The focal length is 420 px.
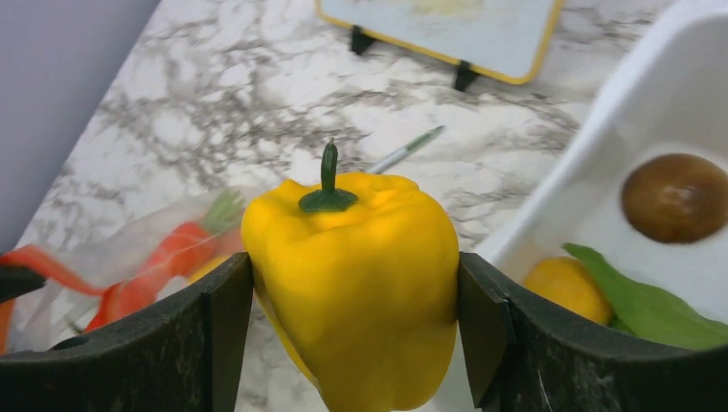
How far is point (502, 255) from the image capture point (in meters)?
0.237

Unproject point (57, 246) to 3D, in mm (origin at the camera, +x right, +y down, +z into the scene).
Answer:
(-455, 61, 624)

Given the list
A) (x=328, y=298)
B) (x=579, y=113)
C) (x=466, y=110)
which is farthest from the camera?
(x=466, y=110)

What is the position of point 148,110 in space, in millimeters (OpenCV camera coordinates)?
(-331, -147, 647)

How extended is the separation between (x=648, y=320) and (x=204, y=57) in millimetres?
644

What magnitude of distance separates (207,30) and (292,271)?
0.657 m

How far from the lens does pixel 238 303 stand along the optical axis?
0.409 ft

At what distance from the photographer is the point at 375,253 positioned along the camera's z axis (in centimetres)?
11.8

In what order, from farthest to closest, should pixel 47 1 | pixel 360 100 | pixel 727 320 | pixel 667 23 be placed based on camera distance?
1. pixel 47 1
2. pixel 360 100
3. pixel 727 320
4. pixel 667 23

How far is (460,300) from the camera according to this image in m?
0.135

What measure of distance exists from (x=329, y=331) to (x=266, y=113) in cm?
47.3

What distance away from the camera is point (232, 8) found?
650 mm

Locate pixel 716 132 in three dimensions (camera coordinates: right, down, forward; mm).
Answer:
(264, -55, 300)

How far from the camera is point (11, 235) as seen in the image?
69.2cm

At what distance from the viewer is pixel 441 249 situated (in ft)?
0.415

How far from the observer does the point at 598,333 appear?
0.240 ft

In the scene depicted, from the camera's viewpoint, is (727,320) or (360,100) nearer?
(727,320)

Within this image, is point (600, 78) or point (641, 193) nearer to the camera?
point (641, 193)

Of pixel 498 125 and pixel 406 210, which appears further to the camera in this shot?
pixel 498 125

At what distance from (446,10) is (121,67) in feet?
1.920

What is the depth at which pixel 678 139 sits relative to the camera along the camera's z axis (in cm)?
32.8

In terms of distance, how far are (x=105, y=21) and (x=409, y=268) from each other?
81.9cm

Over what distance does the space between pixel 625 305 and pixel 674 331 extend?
0.031 m
